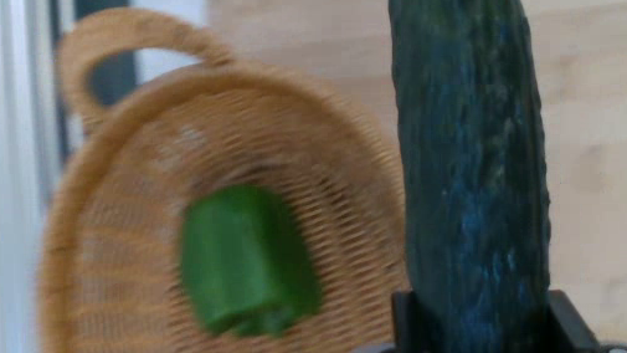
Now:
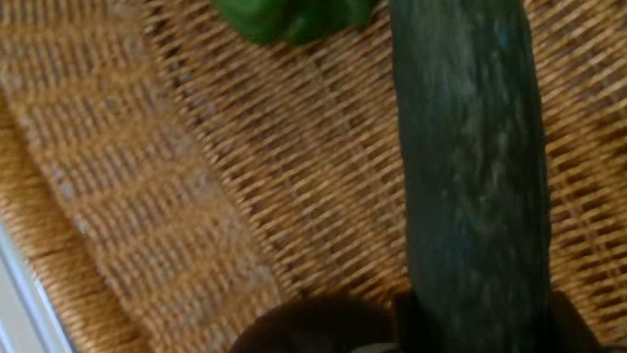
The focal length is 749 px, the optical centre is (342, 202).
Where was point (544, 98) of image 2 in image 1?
out of view
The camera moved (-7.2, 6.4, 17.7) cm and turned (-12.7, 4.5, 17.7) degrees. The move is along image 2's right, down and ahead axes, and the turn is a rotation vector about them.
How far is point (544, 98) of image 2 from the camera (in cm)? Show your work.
Same point in image 1: out of view, so can't triangulate
Estimated depth ~ 26.5 cm
